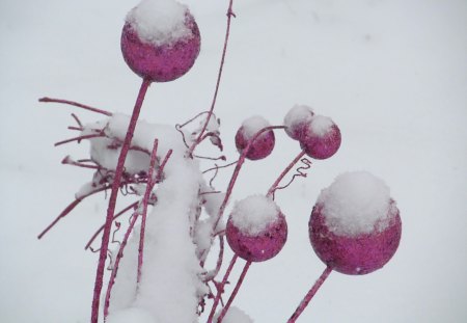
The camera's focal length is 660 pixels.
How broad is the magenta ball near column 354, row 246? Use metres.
0.047

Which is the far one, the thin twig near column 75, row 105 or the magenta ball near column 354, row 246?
thin twig

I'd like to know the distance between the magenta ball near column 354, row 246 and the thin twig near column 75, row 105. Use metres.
0.203

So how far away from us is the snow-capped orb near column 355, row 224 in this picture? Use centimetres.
35.9

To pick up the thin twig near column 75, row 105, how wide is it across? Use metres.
0.003

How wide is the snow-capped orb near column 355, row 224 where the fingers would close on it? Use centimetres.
5.0

